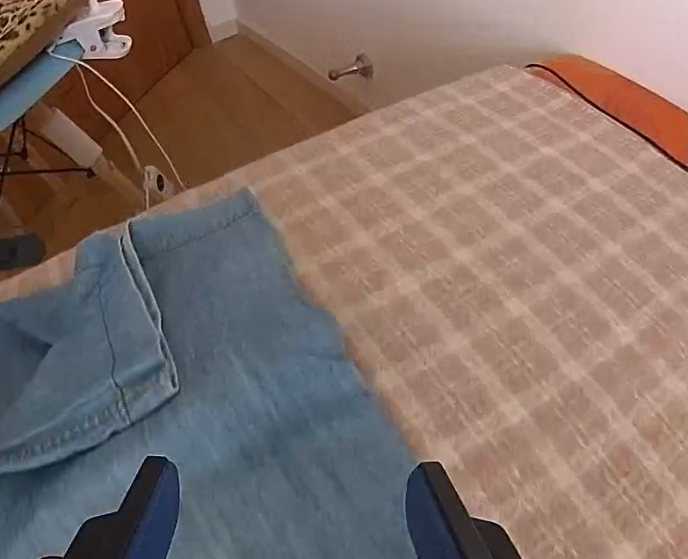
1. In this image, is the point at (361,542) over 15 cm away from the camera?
Yes
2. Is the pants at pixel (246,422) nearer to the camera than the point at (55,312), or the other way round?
It's the pants at pixel (246,422).
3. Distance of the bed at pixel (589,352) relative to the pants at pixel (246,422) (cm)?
17.3 cm or so.
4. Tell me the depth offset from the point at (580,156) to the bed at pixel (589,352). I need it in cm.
-10.8 cm, approximately.
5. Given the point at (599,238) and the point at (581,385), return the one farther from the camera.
The more distant is the point at (599,238).
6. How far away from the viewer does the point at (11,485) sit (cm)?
It's about 23.4 cm away.
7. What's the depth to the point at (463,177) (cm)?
Maybe 36.1 cm.
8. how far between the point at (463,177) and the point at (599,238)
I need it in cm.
Straight line: 10.2 cm.
